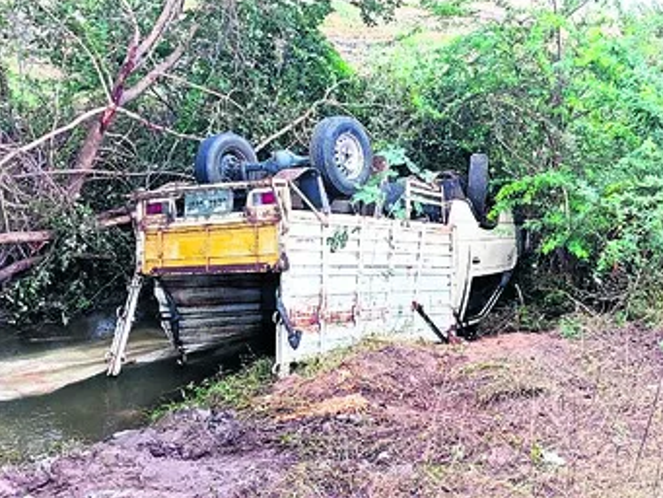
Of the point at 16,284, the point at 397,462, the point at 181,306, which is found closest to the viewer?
the point at 397,462

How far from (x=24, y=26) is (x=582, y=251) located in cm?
719

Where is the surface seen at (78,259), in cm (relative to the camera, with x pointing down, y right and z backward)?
(15, -356, -1198)

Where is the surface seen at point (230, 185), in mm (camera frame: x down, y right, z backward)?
(-616, -976, -8124)

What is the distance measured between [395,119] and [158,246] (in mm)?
5025

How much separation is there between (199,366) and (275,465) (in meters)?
5.17

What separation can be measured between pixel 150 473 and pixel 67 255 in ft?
20.5

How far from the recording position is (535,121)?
36.5 ft

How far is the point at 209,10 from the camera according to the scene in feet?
37.9

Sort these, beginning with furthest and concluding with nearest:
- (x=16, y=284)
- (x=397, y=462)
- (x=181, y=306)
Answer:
(x=16, y=284)
(x=181, y=306)
(x=397, y=462)

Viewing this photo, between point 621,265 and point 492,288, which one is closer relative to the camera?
point 621,265

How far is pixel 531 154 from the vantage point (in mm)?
11217

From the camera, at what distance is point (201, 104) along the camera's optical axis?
11966 mm

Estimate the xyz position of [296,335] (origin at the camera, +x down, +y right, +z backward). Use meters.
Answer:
(0.84, -0.33, -8.06)

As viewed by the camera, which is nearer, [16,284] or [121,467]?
[121,467]

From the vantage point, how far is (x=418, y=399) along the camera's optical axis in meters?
6.54

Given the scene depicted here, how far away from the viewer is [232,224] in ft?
26.7

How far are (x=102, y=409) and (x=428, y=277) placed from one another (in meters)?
3.97

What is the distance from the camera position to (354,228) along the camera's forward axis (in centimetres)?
858

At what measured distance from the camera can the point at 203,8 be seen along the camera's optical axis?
11.6 meters

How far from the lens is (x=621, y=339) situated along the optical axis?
806 cm

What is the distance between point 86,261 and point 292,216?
5.26m
